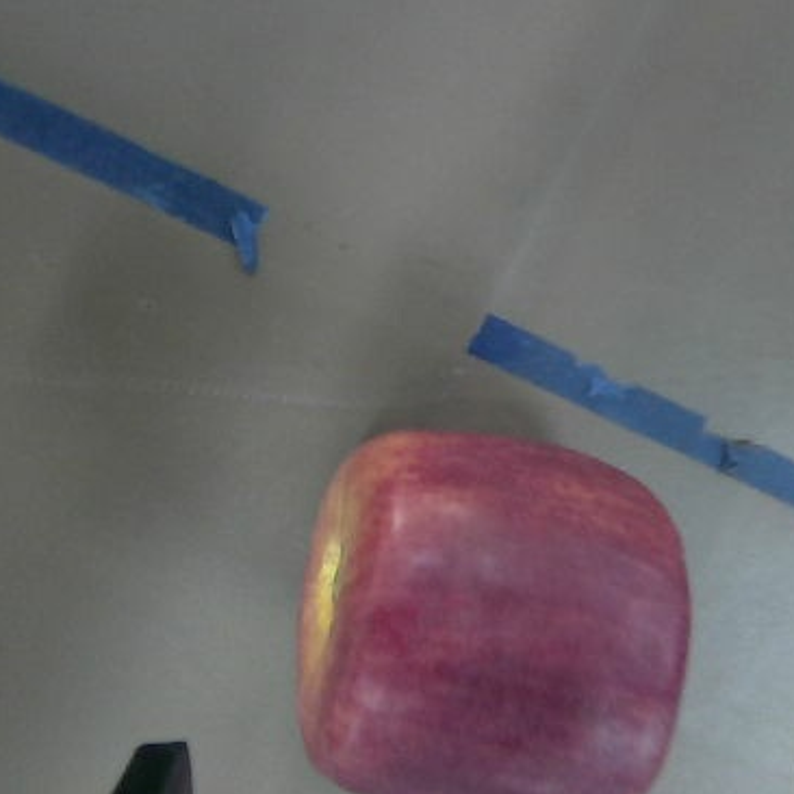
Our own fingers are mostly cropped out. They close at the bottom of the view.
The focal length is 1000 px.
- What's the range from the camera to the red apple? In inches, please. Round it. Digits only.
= 7
